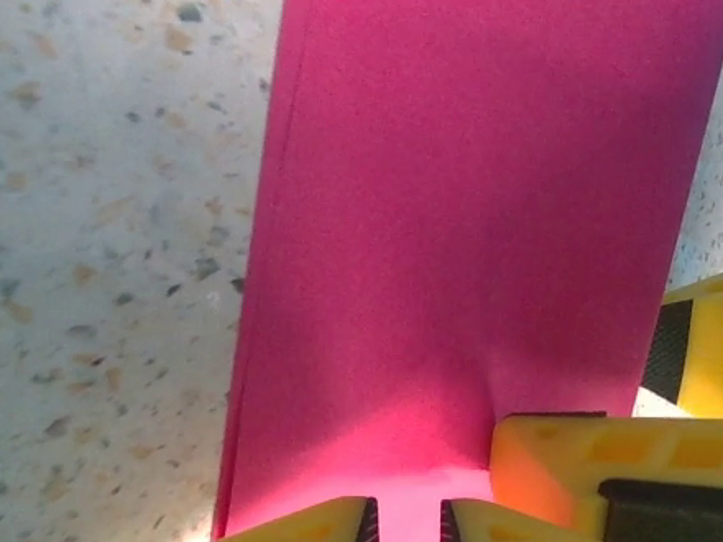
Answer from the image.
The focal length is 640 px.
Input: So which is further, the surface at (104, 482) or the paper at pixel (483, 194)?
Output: Of the pair the surface at (104, 482) and the paper at pixel (483, 194), the one farther out is the paper at pixel (483, 194).
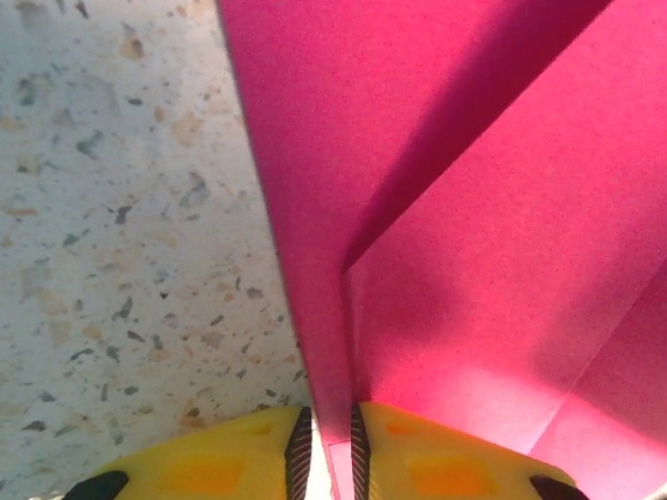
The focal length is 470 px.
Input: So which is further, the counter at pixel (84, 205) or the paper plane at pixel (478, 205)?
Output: Of the pair the counter at pixel (84, 205) and the paper plane at pixel (478, 205), the one farther out is the paper plane.
